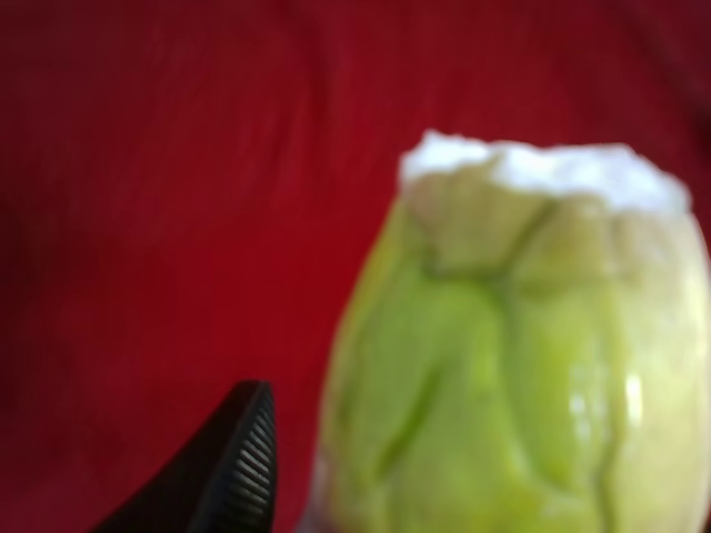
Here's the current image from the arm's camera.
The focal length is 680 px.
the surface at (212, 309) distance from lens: 28 centimetres
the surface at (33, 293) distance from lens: 27 centimetres
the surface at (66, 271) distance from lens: 27 centimetres
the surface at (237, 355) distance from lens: 28 centimetres
